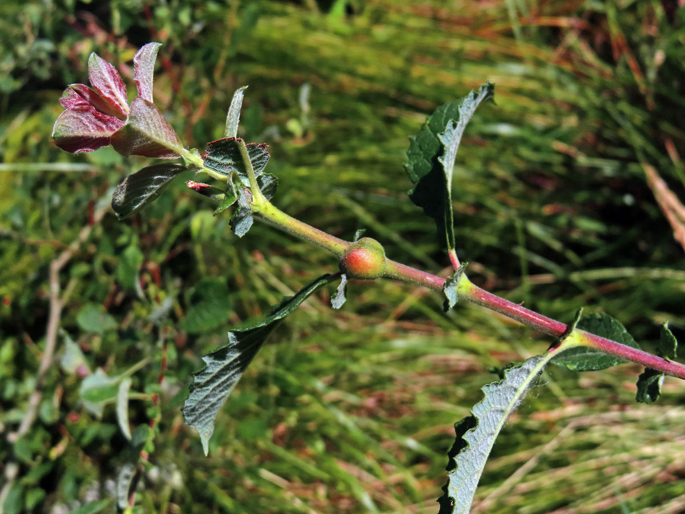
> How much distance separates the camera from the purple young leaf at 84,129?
16.8 cm
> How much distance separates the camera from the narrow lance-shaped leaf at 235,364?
19.8 cm
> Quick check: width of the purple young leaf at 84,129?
0.9 cm
